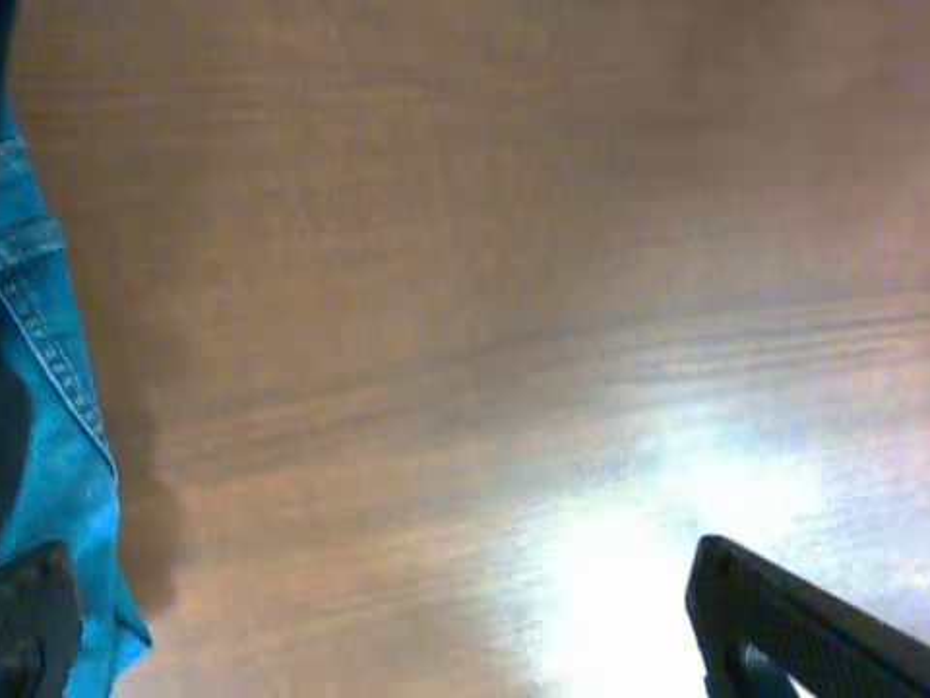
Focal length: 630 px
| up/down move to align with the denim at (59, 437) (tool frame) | 9.1 centimeters down |
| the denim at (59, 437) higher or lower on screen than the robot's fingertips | higher |
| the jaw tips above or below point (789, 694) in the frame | above |
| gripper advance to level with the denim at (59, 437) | 17.1 centimeters |
